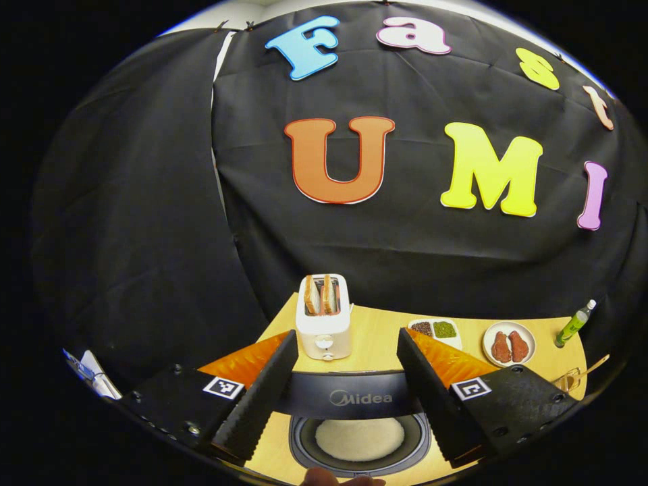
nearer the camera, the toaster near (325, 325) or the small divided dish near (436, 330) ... toaster
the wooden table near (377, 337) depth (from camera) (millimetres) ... 507
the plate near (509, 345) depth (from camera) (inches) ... 14.0
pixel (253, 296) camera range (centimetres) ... 88.8
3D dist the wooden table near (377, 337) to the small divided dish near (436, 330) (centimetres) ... 16.6
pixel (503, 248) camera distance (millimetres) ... 496
